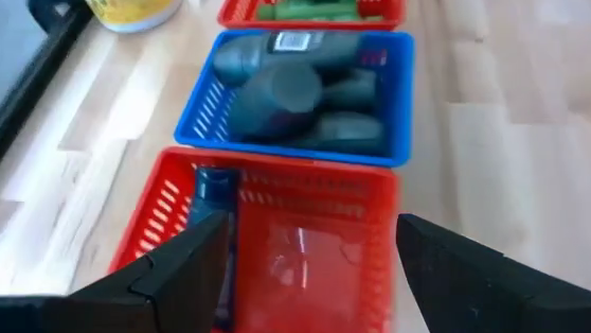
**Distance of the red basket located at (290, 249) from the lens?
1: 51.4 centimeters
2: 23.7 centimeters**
2: 23.7 centimeters

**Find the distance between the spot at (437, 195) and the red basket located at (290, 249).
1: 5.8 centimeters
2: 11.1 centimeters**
2: 11.1 centimeters

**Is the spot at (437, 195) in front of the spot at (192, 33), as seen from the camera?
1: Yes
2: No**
1: Yes

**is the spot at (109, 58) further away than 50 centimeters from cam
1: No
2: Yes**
1: No

